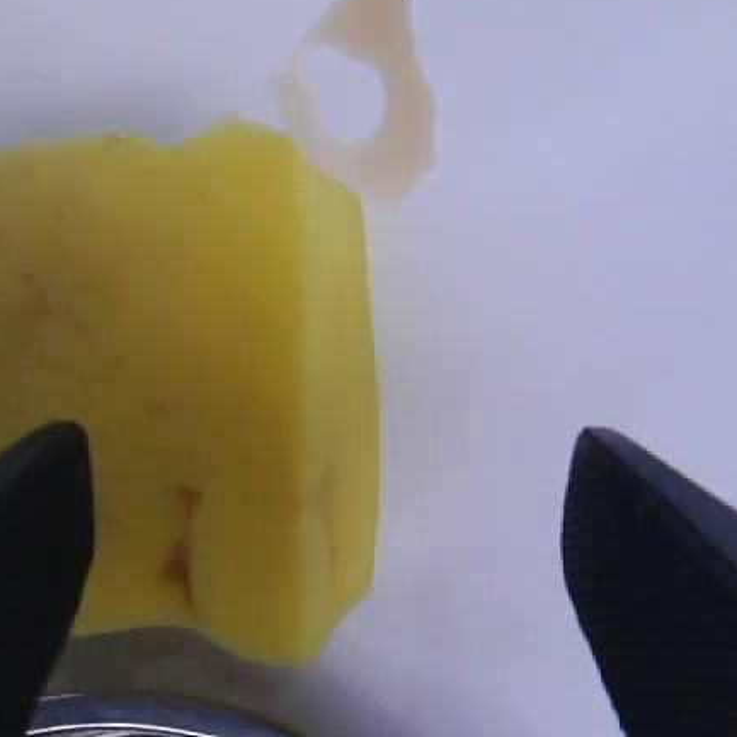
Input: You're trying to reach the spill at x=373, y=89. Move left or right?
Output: Right
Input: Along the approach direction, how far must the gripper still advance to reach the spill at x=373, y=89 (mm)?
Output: 120 millimeters
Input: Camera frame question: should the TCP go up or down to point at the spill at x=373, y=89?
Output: Up
